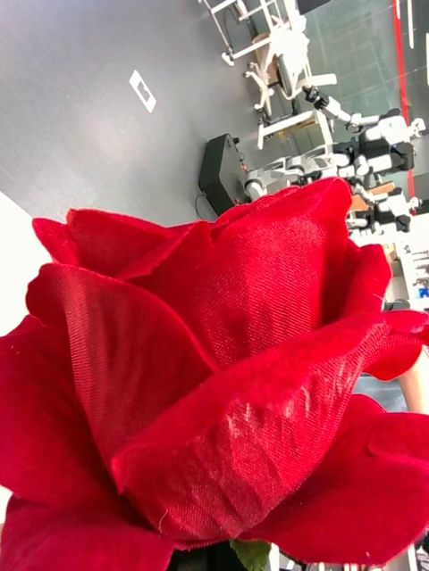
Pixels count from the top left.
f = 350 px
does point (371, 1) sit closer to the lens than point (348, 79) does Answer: yes
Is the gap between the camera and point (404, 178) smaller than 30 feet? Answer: yes
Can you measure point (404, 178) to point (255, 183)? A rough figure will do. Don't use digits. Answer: eight feet
